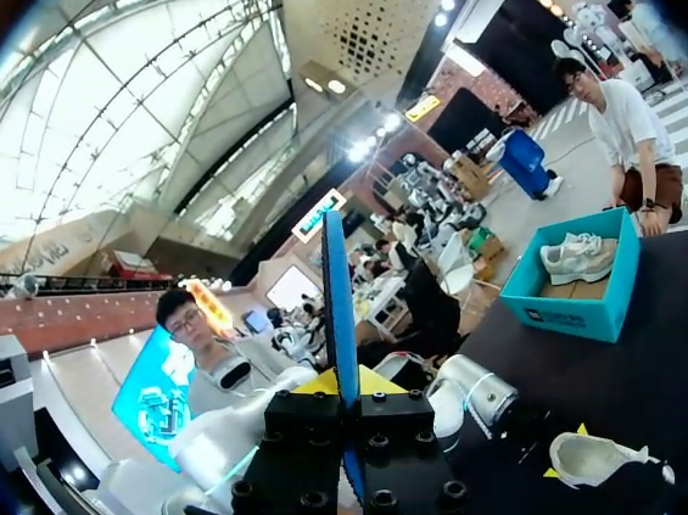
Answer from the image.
how about point (235, 154), is it farther than 330 centimetres from the camera yes
Farther one, point (155, 286) or point (451, 381)? point (155, 286)
Give me the depth of point (188, 330). I need it in cm. Just the number. 84
Find out if point (255, 63) is farther than 790 centimetres from the camera no
Depth estimate for point (301, 420), please. I need it in cm. Just the number. 7
What's the distance from my viewpoint to point (466, 264), in cm? Just the number. 218
